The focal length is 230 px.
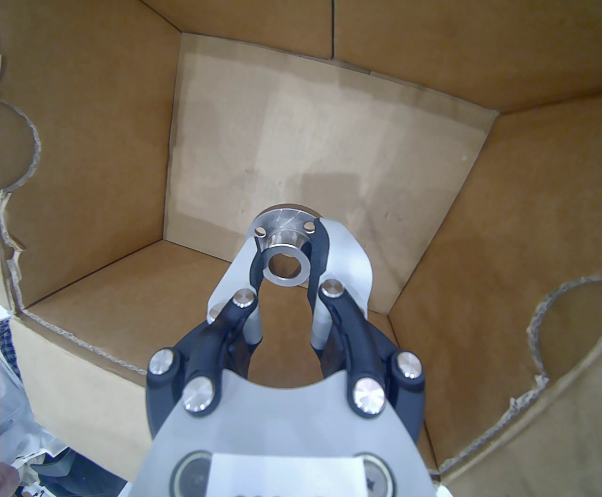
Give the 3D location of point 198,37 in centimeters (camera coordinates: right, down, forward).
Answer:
(-8.4, -18.5, 19.5)

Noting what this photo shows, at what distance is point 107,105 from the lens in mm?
157

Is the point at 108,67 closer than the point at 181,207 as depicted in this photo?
Yes

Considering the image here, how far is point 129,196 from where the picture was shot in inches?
8.10

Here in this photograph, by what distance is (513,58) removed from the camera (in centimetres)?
10.0

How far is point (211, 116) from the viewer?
0.713 ft

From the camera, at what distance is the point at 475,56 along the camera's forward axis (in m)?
0.114

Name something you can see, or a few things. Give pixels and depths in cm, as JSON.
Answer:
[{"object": "small metal hub", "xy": [282, 222], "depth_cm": 12.0}]

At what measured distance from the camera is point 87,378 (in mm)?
135

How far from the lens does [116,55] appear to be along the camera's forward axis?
148mm

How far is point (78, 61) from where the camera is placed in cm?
12.6

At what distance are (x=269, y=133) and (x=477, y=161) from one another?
18.9cm

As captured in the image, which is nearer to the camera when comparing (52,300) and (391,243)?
(52,300)

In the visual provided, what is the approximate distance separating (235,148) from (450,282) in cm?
22.7

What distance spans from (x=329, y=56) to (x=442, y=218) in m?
0.176

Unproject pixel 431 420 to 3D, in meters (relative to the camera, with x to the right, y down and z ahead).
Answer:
(0.097, 0.124, 0.142)

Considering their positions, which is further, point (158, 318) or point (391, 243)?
point (391, 243)

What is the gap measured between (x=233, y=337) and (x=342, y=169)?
0.182m
